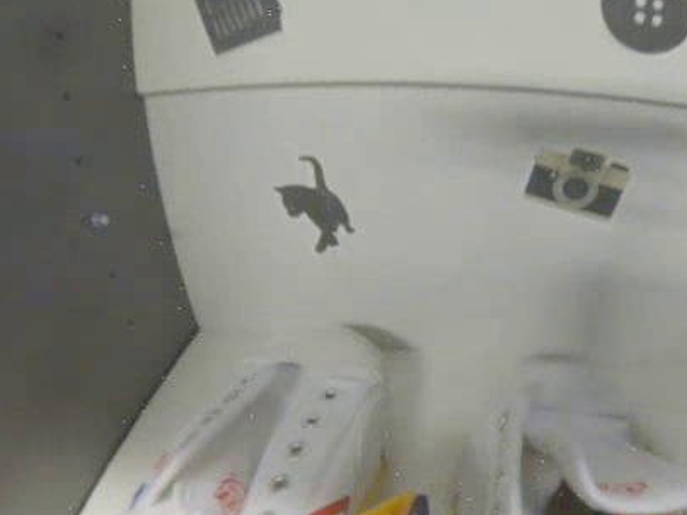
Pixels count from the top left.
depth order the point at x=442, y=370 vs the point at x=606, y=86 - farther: The point at x=442, y=370.
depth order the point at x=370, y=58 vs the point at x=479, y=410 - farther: The point at x=479, y=410.
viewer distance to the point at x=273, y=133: 24.6 centimeters.
